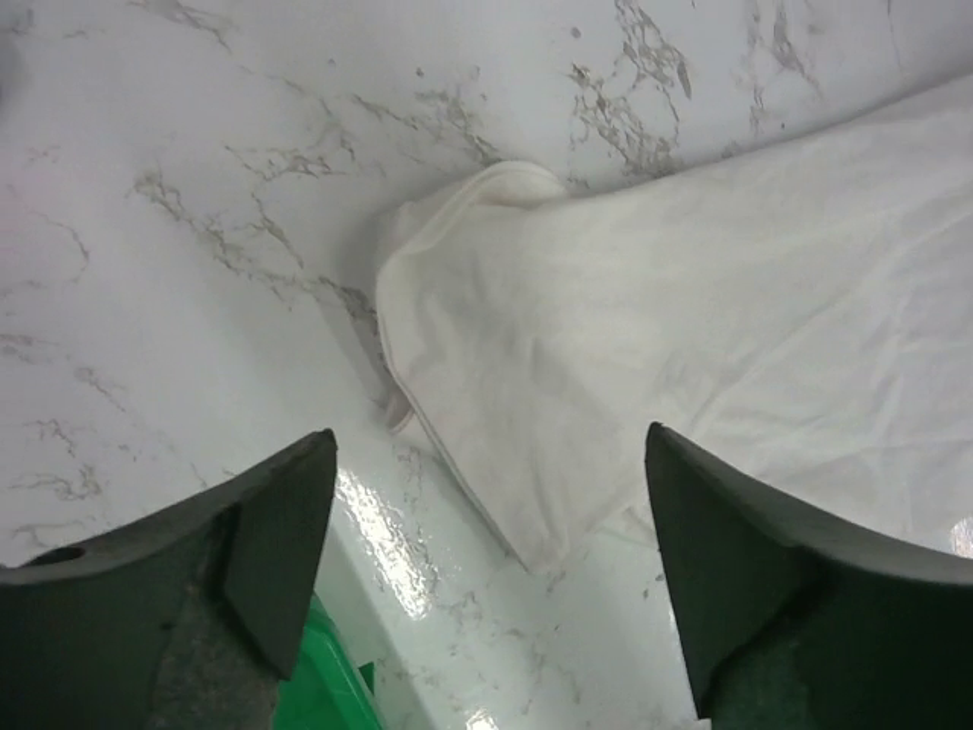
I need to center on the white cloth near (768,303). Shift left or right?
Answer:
Right, I think.
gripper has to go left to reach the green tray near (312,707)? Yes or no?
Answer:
yes
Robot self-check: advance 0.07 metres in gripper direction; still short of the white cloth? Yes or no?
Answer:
yes
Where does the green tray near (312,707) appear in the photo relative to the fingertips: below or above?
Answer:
In the photo, the green tray near (312,707) is below the fingertips.
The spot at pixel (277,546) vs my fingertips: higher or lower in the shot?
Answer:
In the shot, the spot at pixel (277,546) appears lower than the fingertips.
